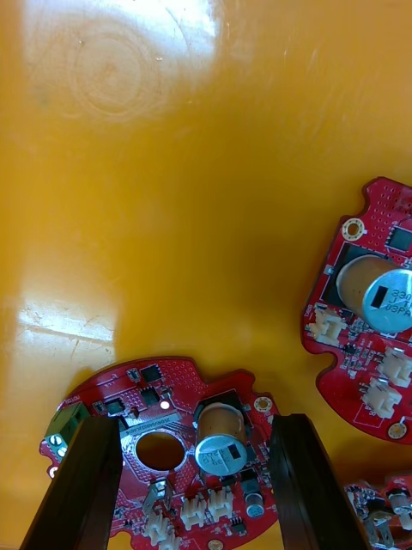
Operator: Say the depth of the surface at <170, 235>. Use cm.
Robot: 9.7 cm
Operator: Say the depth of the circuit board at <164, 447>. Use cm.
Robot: 12.9 cm
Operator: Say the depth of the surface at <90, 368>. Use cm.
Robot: 11.7 cm
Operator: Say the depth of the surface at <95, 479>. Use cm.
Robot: 8.0 cm
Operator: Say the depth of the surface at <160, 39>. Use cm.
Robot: 7.8 cm
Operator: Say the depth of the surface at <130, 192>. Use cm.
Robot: 9.2 cm
